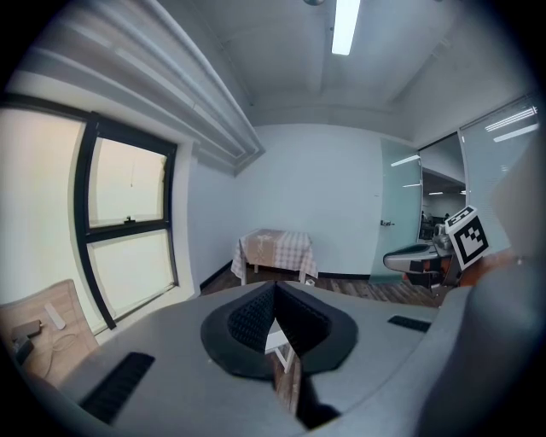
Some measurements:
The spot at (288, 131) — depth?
1.86 m

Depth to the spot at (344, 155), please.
1.75 m

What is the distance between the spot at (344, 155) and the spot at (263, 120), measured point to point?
1.49 m

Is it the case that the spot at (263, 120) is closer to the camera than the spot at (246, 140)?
No

